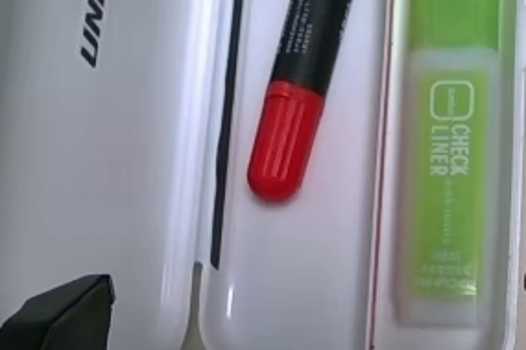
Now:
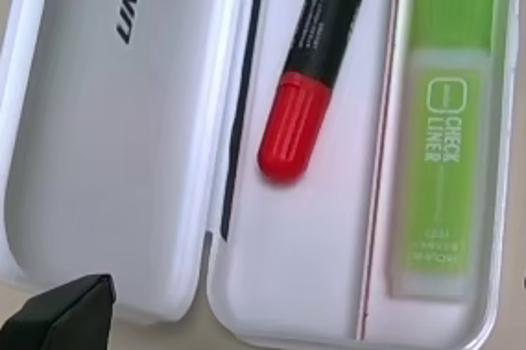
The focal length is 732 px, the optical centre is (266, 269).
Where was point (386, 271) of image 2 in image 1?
[393, 297]
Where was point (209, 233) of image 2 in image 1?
[198, 263]
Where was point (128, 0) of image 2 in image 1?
[91, 18]
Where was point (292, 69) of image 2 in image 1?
[280, 77]
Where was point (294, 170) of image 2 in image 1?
[287, 189]
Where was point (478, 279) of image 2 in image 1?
[494, 302]
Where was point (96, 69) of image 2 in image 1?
[59, 99]
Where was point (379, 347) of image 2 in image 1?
out of view
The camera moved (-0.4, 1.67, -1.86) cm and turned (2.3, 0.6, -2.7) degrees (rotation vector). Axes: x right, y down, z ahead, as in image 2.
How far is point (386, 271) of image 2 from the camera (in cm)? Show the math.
Same point in image 1: (393, 297)
Lens distortion: small
Corrected for the turn = (393, 297) rotated by (-2.3, -0.6, 2.7) degrees = (383, 332)
Parallax in y = 332 - 271 = 61 px
Pixels from centre = 332 - 269 = 63 px
Depth = (focal length * move down - pixels from centre * move ahead) / parallax = (732 * 1.67 - 63 * (-1.86)) / 61 = (1222.44 - (-117.18)) / 61 = 1339.62 / 61 = 22.0 cm
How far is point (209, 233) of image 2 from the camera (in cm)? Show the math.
Same point in image 1: (198, 263)
Lens distortion: small
Corrected for the turn = (198, 263) rotated by (-2.3, -0.6, 2.7) degrees = (190, 289)
Parallax in y = 289 - 233 = 56 px
Pixels from centre = 289 - 269 = 20 px
Depth = (focal length * move down - pixels from centre * move ahead) / parallax = (732 * 1.67 - 20 * (-1.86)) / 56 = (1222.44 - (-37.2)) / 56 = 1259.64 / 56 = 22.5 cm
